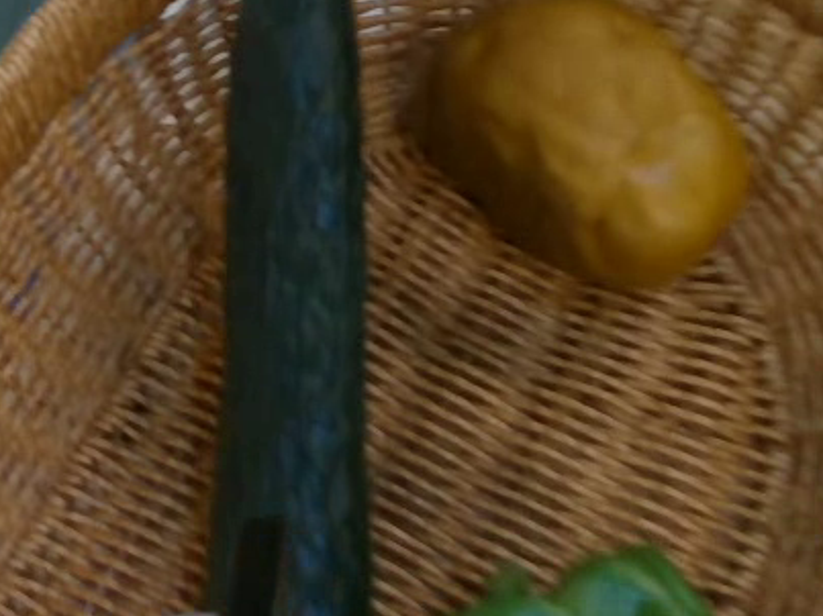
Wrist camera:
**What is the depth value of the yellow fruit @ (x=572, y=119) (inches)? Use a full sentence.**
In camera coordinates, the yellow fruit @ (x=572, y=119) has a depth of 12.1 in.

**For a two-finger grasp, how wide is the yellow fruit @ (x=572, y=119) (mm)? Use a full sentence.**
Edge to edge, the yellow fruit @ (x=572, y=119) spans 86 mm.

